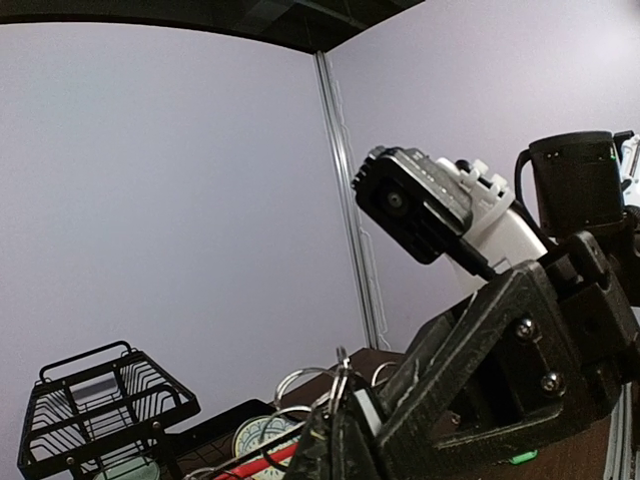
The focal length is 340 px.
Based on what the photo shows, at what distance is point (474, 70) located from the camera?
2.163 ft

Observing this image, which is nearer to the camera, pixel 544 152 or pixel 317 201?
pixel 544 152

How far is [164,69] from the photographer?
647mm

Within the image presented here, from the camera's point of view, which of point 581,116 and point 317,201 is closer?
point 581,116

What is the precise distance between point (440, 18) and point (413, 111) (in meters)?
0.26

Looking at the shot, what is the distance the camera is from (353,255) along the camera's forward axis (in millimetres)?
1013

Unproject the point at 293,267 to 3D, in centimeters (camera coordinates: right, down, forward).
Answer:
(-6.7, 6.9, 85.7)

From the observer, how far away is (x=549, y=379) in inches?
3.40

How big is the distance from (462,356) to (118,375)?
552mm

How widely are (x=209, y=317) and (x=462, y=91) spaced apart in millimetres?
767

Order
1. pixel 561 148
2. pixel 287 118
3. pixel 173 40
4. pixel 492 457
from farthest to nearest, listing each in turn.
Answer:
pixel 287 118, pixel 173 40, pixel 561 148, pixel 492 457

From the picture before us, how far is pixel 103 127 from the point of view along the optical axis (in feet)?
1.82

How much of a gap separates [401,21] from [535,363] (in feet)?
3.05

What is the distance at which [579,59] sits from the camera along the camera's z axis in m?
0.48

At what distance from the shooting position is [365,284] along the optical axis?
3.321 ft

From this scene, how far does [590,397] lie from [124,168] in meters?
0.72

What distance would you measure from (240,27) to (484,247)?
3.09 meters

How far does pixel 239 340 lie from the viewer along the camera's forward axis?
725 millimetres

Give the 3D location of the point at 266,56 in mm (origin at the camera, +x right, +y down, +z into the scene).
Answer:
(-152, -517, 850)

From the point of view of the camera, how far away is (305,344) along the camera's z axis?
0.85 m

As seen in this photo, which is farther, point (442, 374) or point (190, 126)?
point (190, 126)

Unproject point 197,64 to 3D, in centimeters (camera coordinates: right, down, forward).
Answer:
(-29.6, -42.4, 70.5)

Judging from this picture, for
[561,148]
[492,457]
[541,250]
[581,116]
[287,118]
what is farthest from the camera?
[287,118]
